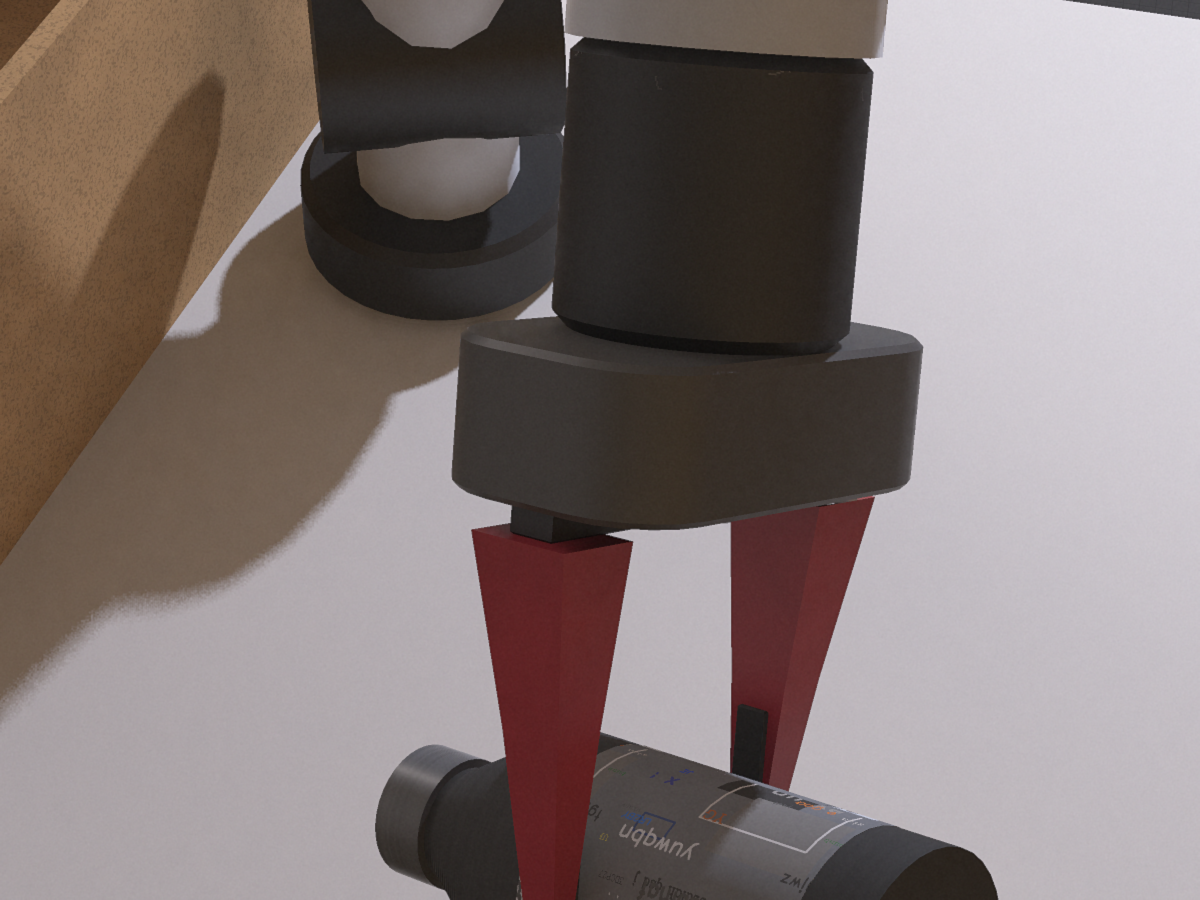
Work out whether the point at column 19, row 38 or the point at column 660, row 878 is the more distant one. Answer in JSON. Answer: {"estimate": "point at column 19, row 38"}
between the point at column 125, row 15 and the point at column 879, row 64 which is further from camera
Answer in JSON. Answer: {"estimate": "point at column 879, row 64"}
please estimate depth for the bottle near column 662, row 836
(Unit: cm) Answer in JSON. Answer: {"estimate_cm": 53.1}
Depth-wise, the point at column 1199, row 887 or the point at column 266, row 84: which comes first? Answer in JSON. Answer: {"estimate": "point at column 1199, row 887"}
how far away is the point at column 1061, row 669 from the camera in this shot
(Unit: cm) Answer in JSON. Answer: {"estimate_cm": 91.5}
